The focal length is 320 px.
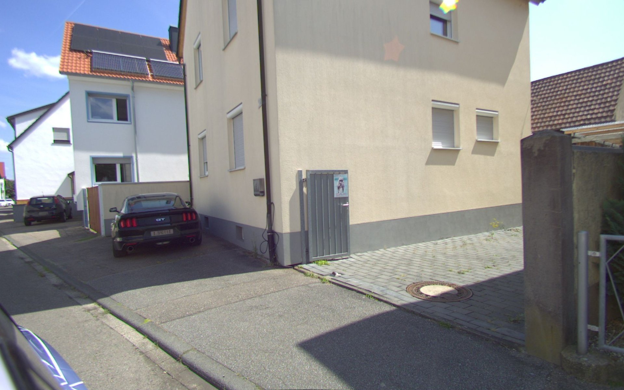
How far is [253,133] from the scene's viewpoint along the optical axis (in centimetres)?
642

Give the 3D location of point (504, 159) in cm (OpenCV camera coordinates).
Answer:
(554, -95, 908)

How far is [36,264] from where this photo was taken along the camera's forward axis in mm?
7392

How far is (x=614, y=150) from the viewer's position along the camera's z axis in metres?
15.3

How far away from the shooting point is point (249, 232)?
6.96 metres

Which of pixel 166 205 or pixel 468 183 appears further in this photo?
pixel 468 183

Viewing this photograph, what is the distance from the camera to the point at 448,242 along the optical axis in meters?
7.23

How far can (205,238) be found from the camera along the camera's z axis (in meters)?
8.88

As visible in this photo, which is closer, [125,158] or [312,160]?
[312,160]

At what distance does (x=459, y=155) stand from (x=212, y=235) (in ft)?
22.7

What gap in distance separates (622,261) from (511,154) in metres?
4.76

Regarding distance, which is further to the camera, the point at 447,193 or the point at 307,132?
the point at 447,193

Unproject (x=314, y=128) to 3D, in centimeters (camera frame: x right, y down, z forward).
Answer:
(12, -115, 582)

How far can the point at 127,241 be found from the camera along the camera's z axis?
6643 mm

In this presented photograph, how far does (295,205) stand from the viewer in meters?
5.66

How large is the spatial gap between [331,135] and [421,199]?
275 centimetres

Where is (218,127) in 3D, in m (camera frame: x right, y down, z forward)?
(-2.35, -1.71, 8.57)

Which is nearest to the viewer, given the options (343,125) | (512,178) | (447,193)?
(343,125)

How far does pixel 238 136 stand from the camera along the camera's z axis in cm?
770

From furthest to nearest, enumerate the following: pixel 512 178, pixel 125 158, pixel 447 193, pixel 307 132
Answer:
pixel 125 158 > pixel 512 178 > pixel 447 193 > pixel 307 132

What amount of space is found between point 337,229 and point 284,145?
5.85ft

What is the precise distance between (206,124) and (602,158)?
18306 mm

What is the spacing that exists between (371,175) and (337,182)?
977mm
